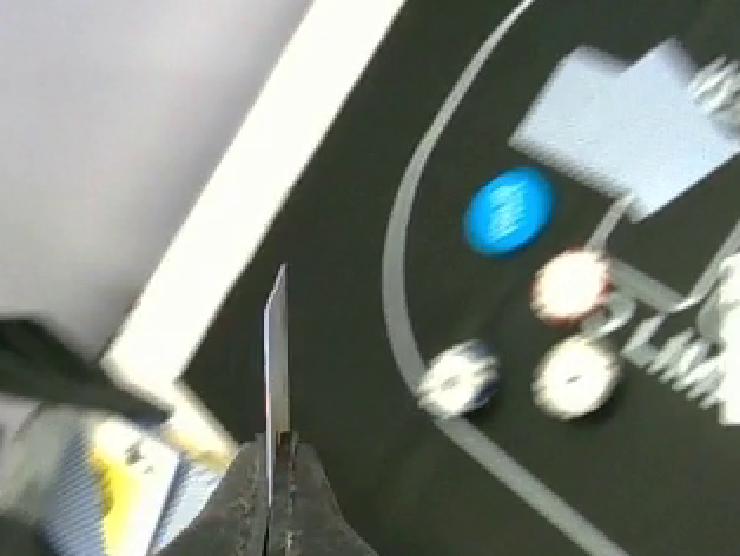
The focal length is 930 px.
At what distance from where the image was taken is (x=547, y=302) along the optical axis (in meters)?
0.534

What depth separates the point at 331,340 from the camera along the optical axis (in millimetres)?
639

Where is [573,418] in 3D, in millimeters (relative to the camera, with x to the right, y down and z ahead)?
(112, 78, 513)

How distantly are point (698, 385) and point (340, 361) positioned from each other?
0.241 m

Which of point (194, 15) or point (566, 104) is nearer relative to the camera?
point (566, 104)

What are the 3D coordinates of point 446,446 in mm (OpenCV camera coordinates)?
(46, 102, 559)

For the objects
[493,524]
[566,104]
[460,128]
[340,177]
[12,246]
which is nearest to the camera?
[493,524]

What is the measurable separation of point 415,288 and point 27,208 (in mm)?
338

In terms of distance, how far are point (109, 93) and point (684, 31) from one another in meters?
0.429

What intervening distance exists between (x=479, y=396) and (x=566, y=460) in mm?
63

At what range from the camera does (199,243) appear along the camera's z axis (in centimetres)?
75.9

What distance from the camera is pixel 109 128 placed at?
748 mm

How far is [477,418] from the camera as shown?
55.0 centimetres

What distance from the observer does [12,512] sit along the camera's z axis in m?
0.389

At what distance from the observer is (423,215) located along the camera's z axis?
62.2 cm

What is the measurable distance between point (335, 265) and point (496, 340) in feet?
0.484

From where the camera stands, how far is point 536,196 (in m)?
0.566

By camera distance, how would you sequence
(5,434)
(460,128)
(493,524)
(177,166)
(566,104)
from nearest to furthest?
(5,434)
(493,524)
(566,104)
(460,128)
(177,166)

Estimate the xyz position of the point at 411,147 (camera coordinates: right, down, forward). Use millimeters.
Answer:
(27, -89, 646)

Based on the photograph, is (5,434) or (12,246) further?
(12,246)

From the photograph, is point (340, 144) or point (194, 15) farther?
point (194, 15)

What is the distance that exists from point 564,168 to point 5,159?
1.385 feet

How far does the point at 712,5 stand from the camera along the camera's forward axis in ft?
1.764
